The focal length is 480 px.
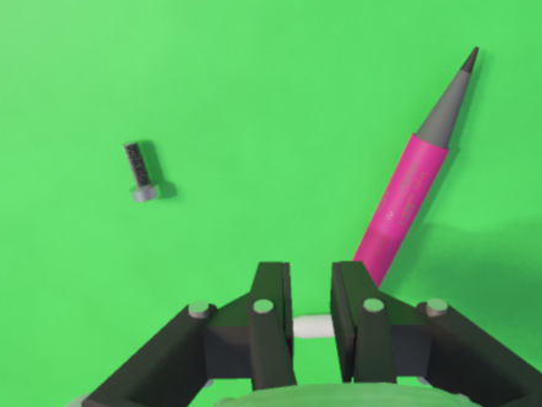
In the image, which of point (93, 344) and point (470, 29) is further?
point (93, 344)

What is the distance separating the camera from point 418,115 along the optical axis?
178mm

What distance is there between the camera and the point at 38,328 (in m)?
0.219

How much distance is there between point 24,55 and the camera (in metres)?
0.174

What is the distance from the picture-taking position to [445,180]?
0.187 metres

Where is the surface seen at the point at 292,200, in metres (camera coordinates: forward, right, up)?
(0.192, 0.009, 0.001)

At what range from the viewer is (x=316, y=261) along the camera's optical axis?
202 mm

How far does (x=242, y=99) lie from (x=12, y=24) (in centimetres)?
8.3

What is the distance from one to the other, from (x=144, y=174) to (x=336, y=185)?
7.3cm

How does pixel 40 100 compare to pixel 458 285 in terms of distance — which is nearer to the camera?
pixel 40 100

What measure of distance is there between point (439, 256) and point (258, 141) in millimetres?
89

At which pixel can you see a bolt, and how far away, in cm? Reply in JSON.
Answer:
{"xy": [140, 174], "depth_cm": 18.2}

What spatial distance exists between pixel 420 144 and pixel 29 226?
0.514 ft

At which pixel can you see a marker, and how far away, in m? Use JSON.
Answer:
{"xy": [413, 178], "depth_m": 0.172}

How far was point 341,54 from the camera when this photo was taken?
170 millimetres

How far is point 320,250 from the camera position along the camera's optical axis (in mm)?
200

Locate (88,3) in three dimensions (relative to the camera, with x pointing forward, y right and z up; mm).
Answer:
(167, -62, 68)

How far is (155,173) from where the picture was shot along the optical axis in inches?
7.46

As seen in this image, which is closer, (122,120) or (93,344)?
(122,120)
